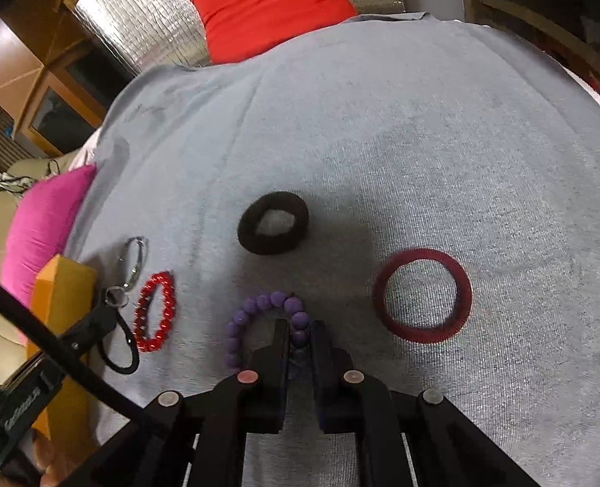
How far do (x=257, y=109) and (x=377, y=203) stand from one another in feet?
0.650

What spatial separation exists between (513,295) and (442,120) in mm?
136

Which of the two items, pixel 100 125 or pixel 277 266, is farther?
pixel 100 125

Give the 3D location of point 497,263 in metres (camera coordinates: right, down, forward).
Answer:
(0.104, 0.009, 0.105)

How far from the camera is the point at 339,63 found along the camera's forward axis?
0.260m

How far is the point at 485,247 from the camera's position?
11.2cm

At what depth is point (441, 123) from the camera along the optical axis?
158mm

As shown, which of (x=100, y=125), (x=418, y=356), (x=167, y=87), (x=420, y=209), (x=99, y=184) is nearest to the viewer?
(x=418, y=356)

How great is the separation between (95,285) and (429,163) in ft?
1.277

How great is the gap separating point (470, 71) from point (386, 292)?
0.247 metres

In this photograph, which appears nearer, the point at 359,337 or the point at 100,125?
the point at 359,337

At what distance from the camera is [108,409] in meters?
0.157

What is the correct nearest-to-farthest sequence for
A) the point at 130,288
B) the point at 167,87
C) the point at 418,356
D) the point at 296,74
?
the point at 418,356, the point at 130,288, the point at 296,74, the point at 167,87

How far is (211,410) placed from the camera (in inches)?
2.28

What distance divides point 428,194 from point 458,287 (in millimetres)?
59

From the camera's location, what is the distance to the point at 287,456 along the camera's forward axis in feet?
0.318

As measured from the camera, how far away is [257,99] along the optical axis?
0.909 feet

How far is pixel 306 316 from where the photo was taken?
12.2 centimetres

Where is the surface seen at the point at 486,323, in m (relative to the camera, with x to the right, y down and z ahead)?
(0.091, 0.037, 0.095)

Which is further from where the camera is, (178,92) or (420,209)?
(178,92)

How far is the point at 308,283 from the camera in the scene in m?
0.140

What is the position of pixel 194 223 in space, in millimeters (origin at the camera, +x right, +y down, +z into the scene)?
(-89, -18, 203)

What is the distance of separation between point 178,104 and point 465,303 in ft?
1.714
